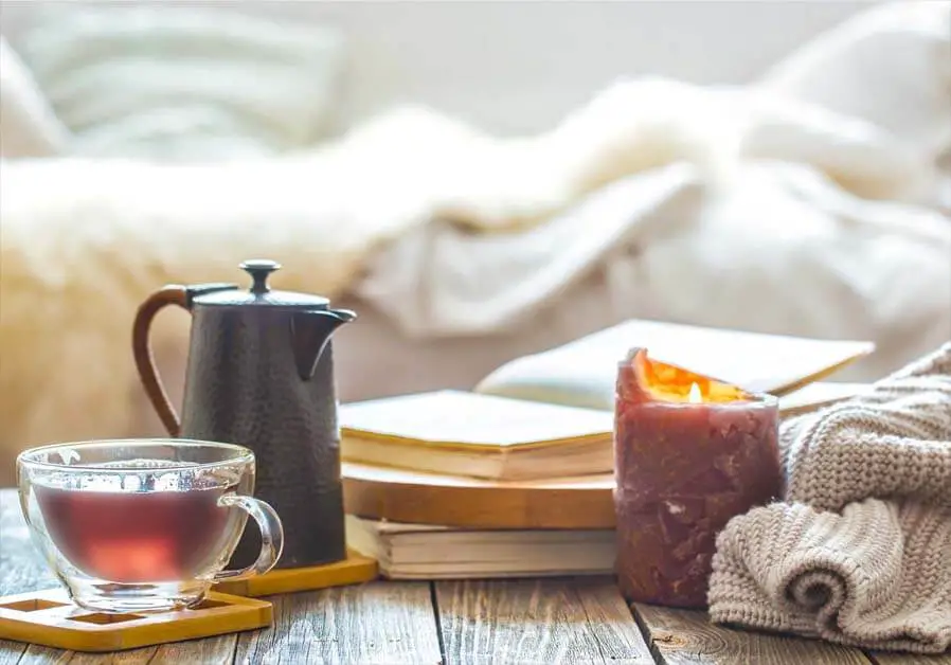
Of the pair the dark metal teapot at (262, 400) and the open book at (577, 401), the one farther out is the open book.
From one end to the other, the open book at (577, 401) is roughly 30.5 cm.
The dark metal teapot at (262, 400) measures 11.5 cm across.
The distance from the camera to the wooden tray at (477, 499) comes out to 116.7 cm.
